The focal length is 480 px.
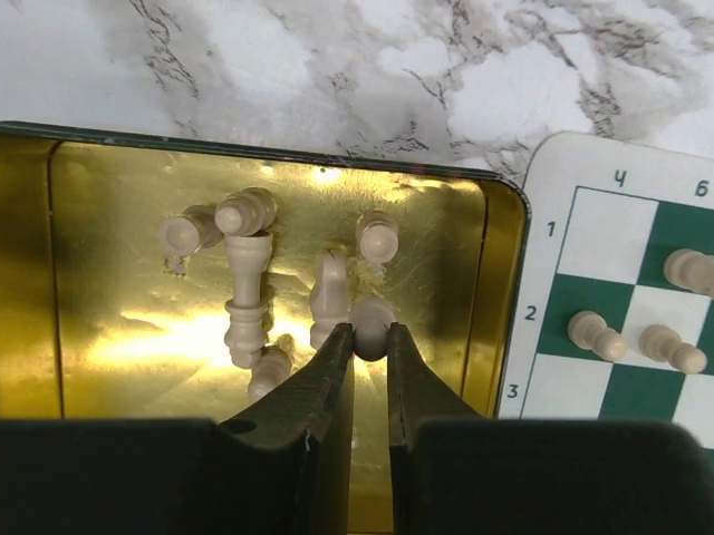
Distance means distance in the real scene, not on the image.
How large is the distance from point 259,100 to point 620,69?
5.65 inches

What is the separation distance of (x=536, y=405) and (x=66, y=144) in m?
0.221

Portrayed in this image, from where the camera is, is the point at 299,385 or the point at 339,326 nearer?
the point at 299,385

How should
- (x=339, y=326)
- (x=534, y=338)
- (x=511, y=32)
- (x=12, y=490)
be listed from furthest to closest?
(x=534, y=338)
(x=511, y=32)
(x=339, y=326)
(x=12, y=490)

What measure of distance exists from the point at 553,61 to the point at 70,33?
7.17 inches

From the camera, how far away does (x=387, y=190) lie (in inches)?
7.61

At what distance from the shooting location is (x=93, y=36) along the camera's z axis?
0.186 m

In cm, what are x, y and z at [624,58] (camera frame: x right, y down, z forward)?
(10.7, -8.3, 18.4)

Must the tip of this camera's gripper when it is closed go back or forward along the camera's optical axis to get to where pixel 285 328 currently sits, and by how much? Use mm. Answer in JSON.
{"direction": "forward", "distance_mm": 57}

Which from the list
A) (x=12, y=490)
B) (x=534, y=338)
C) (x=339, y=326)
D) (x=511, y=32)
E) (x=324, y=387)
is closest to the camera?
(x=12, y=490)

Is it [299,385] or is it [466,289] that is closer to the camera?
[299,385]

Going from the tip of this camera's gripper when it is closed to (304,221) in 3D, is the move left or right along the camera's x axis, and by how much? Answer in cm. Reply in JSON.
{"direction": "left", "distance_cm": 2.6}

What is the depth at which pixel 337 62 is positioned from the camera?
0.611 feet

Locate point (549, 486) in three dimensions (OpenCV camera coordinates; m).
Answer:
(0.013, 0.014, 0.030)

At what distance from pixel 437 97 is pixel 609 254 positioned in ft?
0.324

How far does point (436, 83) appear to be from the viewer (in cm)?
18.7

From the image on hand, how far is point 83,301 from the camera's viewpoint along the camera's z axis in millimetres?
203

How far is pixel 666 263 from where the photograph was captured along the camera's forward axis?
0.651 feet

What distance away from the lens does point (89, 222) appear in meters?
0.197

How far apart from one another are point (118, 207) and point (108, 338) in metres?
0.054

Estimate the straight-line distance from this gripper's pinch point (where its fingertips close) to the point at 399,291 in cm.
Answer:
5.6

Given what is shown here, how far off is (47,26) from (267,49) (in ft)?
0.260

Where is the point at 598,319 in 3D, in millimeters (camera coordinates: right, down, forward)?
(102, 22, 196)

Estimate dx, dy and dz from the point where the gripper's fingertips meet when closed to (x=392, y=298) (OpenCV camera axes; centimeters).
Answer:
(1.0, -0.8, 5.4)

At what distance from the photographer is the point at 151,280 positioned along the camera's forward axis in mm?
202

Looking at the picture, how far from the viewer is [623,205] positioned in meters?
0.195

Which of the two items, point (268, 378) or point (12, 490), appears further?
point (268, 378)
